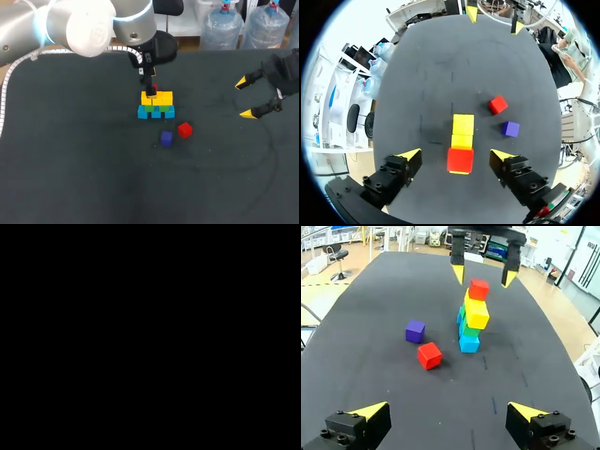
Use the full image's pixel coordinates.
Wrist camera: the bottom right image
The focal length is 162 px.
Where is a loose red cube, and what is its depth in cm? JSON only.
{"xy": [428, 356], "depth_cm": 26.0}
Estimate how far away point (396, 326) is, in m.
0.328
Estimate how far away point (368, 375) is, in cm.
24.2
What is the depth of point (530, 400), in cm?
27.5
